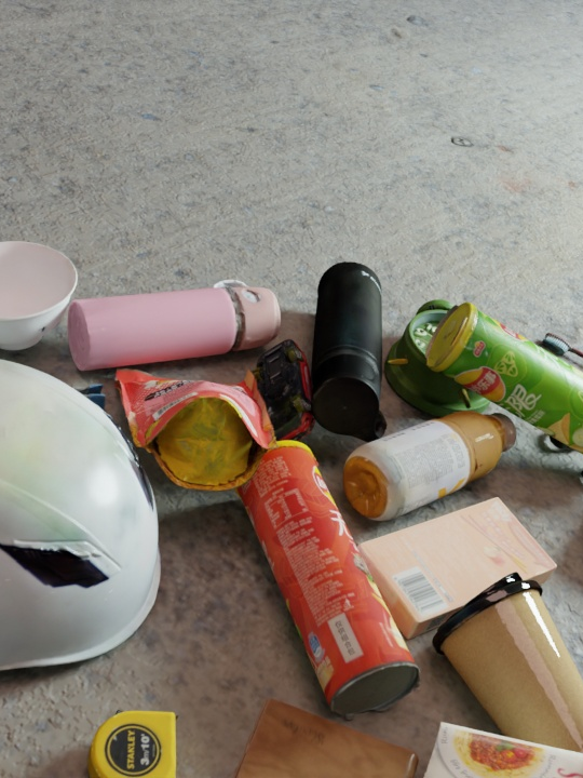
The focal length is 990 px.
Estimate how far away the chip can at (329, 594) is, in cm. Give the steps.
Opposite edges: (268, 450), (382, 708)
Actual span parallel to the image plane ≈ 21.5 cm
Apparent span = √((382 − 268)² + (708 − 450)²) = 282 px
Depth = focal length × actual span / apparent span = 990 × 21.5 / 282 = 75.5 cm
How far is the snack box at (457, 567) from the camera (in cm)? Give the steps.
Opposite edges: (382, 595), (529, 532)
Actual span parallel to the image plane ≈ 13.3 cm
Apparent span = √((529 − 382)² + (595 − 532)²) = 160 px
Depth = focal length × actual span / apparent span = 990 × 13.3 / 160 = 82.3 cm
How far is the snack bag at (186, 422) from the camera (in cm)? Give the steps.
Opposite edges: (128, 427), (273, 427)
Actual span parallel to the image plane ≈ 12.1 cm
Apparent span = 273 − 128 = 145 px
Depth = focal length × actual span / apparent span = 990 × 12.1 / 145 = 82.6 cm
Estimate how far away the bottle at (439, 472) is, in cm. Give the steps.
Opposite edges: (345, 494), (515, 429)
Actual span parallel to the image plane ≈ 16.3 cm
Apparent span = √((515 − 345)² + (494 − 429)²) = 182 px
Depth = focal length × actual span / apparent span = 990 × 16.3 / 182 = 88.7 cm
